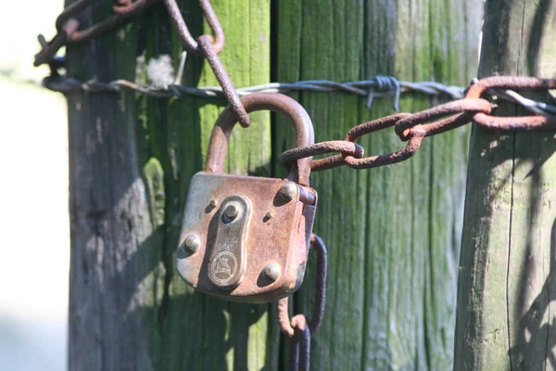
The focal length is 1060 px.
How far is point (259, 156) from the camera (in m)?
0.516
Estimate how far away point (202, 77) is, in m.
0.514
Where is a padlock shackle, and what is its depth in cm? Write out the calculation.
Position in the image: (262, 105)
Edge pixels: (210, 135), (312, 127)
Span in the image = sqrt((312 - 210)^2 + (135 - 127)^2) = 102 px
Real span ≈ 4.6 cm
Depth = focal length * real span / span in the image = 1060 * 4.6 / 102 = 47.8 cm
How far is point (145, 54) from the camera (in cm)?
52.2
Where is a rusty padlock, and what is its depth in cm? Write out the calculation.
Position in the image: (248, 217)
Edge pixels: (230, 299), (276, 95)
Span in the image = sqrt((276 - 230)^2 + (299 - 95)^2) = 209 px
Real span ≈ 9.2 cm
Depth = focal length * real span / span in the image = 1060 * 9.2 / 209 = 46.7 cm
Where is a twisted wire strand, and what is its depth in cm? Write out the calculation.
Position in the image: (287, 87)
Edge pixels: (43, 83), (554, 109)
Span in the image = sqrt((554 - 43)^2 + (109 - 83)^2) = 512 px
Real span ≈ 24.6 cm
Depth = focal length * real span / span in the image = 1060 * 24.6 / 512 = 50.9 cm
